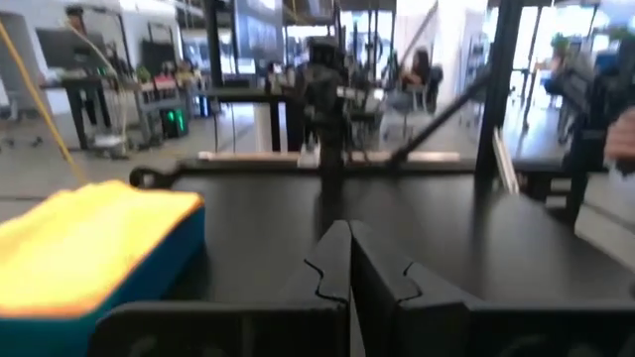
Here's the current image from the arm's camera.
Pixel (478, 34) is how far from the camera in metres? Number only.
Answer:
3.83
Is pixel (124, 23) or is pixel (96, 170) the farther one from the camera?
Answer:
pixel (124, 23)
Which sits closer to the camera, pixel (276, 84) or pixel (84, 32), in this frame?
Answer:
pixel (276, 84)
What is the depth separation between pixel (31, 173) and pixel (133, 151), the farther of the two in metres? Number only.
Answer:
0.74
How far is it from pixel (133, 151) over to pixel (276, 84) in metres? Number only.
Answer:
4.34
